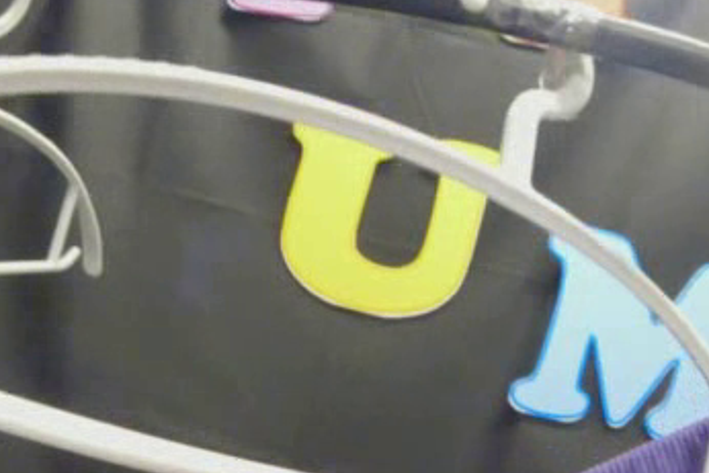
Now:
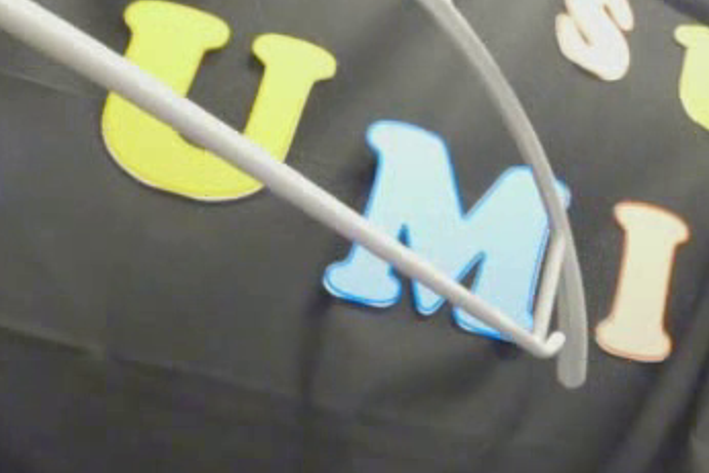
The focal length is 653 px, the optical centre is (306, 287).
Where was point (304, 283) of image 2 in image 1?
[489, 399]
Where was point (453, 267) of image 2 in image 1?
[645, 378]
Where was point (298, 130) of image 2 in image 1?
[478, 239]
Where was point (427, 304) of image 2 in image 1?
[617, 417]
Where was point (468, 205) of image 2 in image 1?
[658, 310]
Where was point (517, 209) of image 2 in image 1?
out of view
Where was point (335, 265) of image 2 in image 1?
[520, 380]
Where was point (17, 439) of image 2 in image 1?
out of view
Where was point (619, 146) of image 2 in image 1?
out of view
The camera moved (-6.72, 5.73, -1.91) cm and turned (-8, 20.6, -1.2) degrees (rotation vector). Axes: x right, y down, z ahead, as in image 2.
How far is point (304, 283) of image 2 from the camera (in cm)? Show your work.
In image 1: (489, 399)
Lens distortion: too large to triangulate
Estimated depth: about 95.2 cm
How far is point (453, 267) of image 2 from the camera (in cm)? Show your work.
In image 1: (645, 378)
Lens distortion: too large to triangulate
Estimated depth: about 98.8 cm
